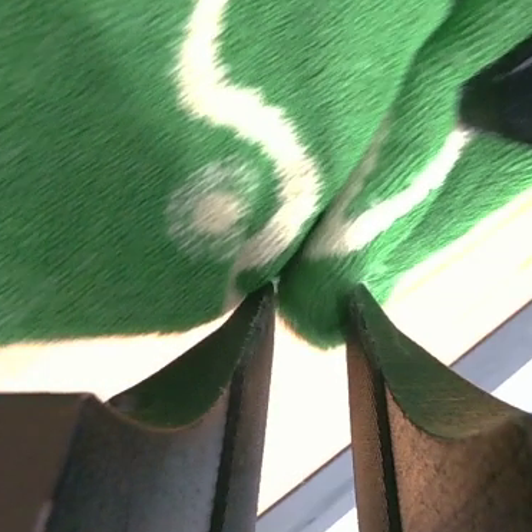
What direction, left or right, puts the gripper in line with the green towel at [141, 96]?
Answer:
left
